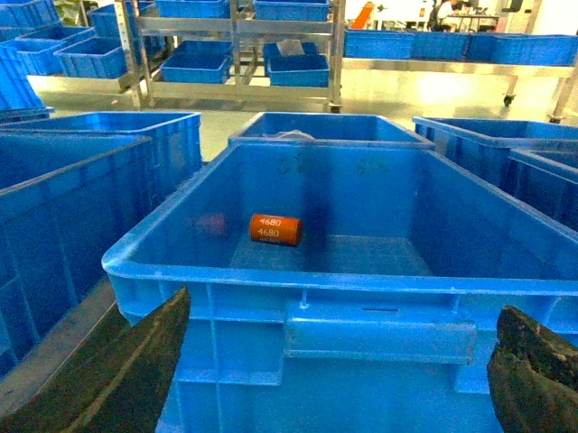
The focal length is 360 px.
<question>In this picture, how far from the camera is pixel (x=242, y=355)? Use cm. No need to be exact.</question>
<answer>22</answer>
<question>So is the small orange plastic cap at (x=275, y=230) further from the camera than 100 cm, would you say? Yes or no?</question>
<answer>no</answer>
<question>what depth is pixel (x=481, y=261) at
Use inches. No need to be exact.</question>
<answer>15</answer>
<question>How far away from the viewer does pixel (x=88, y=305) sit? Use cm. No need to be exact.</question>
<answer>41</answer>
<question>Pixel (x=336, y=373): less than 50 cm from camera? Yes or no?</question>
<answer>yes</answer>
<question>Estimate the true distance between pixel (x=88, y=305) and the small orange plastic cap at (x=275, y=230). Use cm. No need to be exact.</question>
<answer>28</answer>
